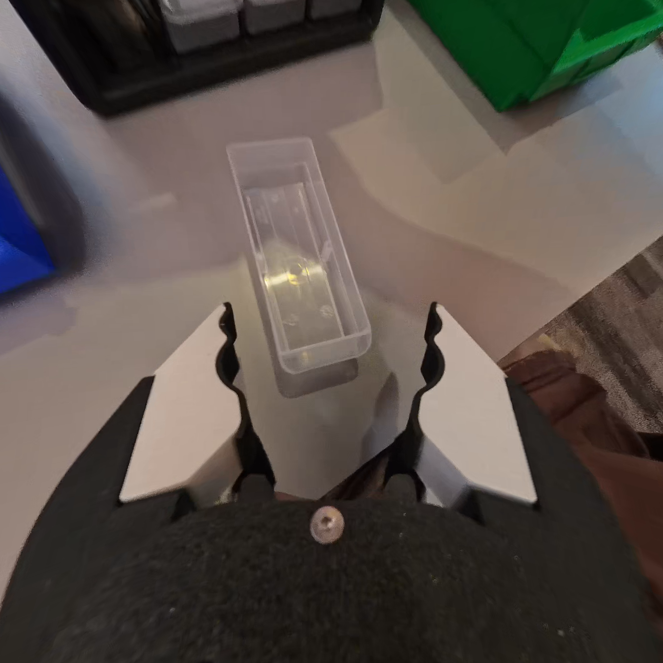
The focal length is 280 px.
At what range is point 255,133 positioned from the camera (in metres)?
0.23

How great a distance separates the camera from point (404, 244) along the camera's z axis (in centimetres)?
22.9

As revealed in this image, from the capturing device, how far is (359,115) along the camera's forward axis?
0.828 feet

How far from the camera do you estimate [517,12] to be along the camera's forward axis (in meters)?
0.23

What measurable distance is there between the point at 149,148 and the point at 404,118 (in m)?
0.22

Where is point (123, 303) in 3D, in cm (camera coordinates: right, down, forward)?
(-13.7, -1.9, 18.3)

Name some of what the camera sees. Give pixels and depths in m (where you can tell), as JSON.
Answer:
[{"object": "black cabinet", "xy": [201, 54], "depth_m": 0.214}, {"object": "clear plastic drawer", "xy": [297, 251]}, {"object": "white bench", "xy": [448, 222], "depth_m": 0.242}]

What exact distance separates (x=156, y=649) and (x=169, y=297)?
0.612 feet

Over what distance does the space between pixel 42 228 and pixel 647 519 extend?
41.7 centimetres

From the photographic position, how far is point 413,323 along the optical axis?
0.703 feet

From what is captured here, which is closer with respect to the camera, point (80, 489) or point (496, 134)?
point (80, 489)

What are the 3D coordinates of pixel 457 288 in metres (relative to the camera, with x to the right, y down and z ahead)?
(0.103, -0.035, 0.228)

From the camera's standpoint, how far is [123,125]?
0.21 metres

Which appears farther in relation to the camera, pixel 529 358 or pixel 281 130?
pixel 529 358

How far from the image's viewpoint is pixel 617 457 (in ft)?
0.61

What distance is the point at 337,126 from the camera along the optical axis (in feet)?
0.80

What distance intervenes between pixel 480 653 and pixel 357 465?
154 mm

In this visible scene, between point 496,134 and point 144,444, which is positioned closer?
point 144,444
